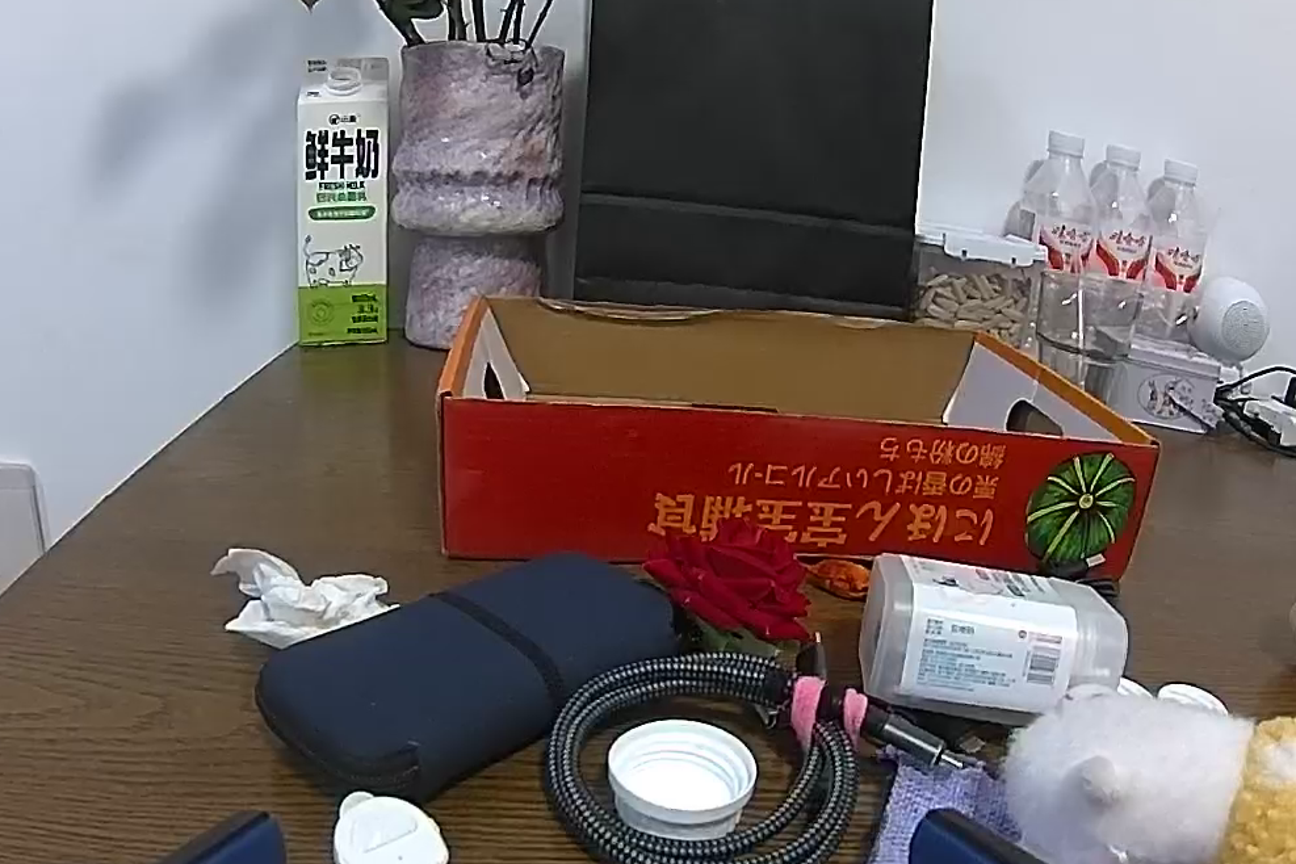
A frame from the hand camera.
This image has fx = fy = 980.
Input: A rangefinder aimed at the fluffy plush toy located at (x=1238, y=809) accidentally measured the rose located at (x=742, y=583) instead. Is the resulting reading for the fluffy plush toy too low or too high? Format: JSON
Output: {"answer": "too high"}
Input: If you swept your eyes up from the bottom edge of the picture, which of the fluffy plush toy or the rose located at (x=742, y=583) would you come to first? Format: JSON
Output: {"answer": "the fluffy plush toy"}
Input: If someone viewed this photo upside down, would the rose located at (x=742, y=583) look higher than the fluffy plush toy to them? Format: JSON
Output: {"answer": "no"}
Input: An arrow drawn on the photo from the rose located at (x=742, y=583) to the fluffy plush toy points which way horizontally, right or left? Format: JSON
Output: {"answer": "right"}
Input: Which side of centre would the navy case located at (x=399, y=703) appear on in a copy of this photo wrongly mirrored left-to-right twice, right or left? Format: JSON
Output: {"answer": "left"}
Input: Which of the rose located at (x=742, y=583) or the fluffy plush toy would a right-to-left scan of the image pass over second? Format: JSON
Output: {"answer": "the rose"}
